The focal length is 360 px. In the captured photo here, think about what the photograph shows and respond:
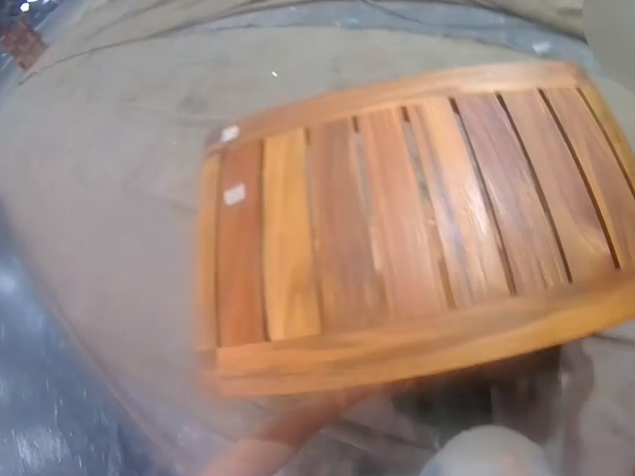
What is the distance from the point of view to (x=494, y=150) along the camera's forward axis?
29.4 cm

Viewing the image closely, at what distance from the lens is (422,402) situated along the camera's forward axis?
1.967ft

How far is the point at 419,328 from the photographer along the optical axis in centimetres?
25.7

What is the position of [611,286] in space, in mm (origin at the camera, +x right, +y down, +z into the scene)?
(238, 39, 217)

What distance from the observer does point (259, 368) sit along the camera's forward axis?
28.4 cm

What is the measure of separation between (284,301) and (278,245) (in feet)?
0.171

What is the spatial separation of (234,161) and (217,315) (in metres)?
0.163

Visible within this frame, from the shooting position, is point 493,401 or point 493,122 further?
point 493,401

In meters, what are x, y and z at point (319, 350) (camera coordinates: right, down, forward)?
(-0.001, 0.089, 0.275)

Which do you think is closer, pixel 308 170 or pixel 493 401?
pixel 308 170

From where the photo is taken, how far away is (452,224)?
10.97 inches

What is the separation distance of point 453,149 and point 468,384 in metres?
0.484

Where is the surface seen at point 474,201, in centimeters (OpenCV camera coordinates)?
(13.3, -3.2, 28.1)

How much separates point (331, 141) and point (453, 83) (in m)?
0.146

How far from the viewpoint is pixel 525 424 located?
0.528 meters

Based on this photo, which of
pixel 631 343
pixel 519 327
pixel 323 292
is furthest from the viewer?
pixel 631 343

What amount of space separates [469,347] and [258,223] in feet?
0.712

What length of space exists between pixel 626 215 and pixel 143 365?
3.268 ft

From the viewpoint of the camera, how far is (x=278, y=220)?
33.1 centimetres

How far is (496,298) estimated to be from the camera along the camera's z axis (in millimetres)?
246

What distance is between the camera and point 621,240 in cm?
22.5

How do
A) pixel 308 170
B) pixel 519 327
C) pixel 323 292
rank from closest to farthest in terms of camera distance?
pixel 519 327 → pixel 323 292 → pixel 308 170
